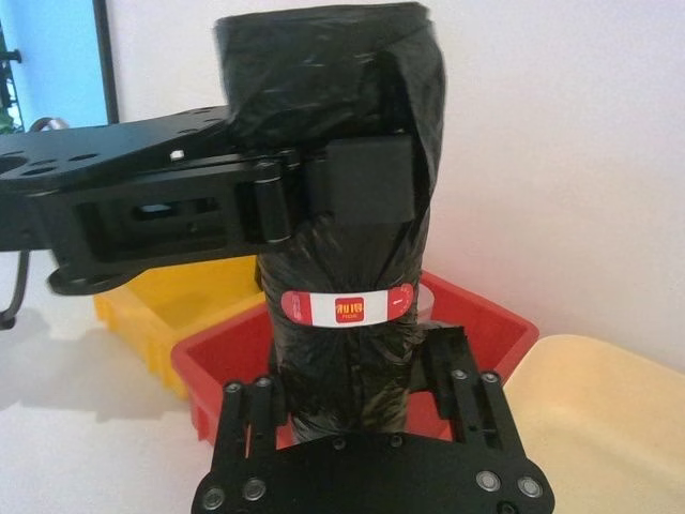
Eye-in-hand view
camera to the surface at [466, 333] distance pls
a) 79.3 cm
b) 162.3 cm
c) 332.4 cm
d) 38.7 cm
d
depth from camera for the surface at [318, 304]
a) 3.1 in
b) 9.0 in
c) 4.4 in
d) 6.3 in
c
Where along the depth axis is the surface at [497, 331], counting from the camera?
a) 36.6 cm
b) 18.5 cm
a
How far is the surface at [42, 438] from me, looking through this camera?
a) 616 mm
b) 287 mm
b
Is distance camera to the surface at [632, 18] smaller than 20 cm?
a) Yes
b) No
b
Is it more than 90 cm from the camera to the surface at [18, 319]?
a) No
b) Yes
a
